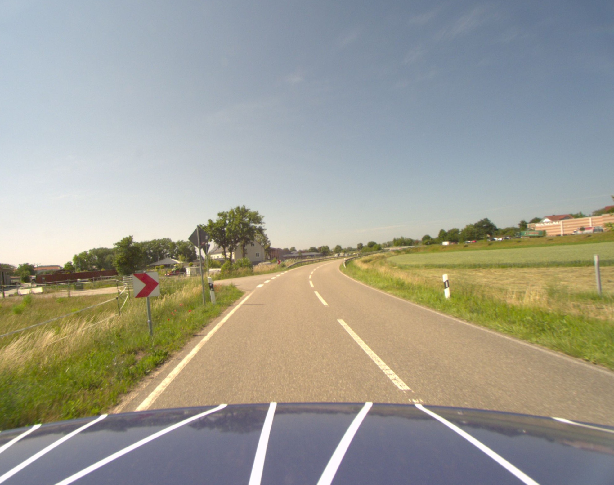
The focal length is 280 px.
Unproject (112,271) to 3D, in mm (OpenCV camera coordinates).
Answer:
(-36477, 5335, 48441)

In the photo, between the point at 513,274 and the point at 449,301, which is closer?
the point at 449,301

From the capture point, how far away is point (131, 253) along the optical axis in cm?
4763

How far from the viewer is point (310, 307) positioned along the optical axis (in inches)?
369

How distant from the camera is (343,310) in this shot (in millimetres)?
8885

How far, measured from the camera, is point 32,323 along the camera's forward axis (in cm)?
1166

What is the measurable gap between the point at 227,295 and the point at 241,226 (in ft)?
186

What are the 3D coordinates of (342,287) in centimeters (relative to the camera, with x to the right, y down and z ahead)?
(180, 243, 1528)

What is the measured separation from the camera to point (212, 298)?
10.7m

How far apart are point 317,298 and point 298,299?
0.78 metres

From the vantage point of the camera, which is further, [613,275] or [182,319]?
[613,275]

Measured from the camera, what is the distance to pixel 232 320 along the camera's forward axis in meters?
7.48

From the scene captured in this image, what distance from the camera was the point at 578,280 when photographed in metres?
20.9

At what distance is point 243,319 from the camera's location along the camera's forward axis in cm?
748

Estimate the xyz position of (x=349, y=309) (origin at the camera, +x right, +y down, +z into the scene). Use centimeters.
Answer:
(129, 214, 913)

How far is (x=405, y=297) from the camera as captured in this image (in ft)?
36.7

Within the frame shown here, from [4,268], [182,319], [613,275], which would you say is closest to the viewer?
[182,319]

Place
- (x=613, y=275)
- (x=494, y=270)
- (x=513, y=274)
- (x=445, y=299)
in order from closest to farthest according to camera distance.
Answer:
(x=445, y=299) → (x=613, y=275) → (x=513, y=274) → (x=494, y=270)

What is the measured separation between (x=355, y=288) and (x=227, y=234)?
55188 mm

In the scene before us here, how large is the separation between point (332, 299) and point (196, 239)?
18.5 ft

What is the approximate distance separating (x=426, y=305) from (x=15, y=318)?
19291 mm

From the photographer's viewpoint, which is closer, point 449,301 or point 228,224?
point 449,301

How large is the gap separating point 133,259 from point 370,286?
48.2 metres
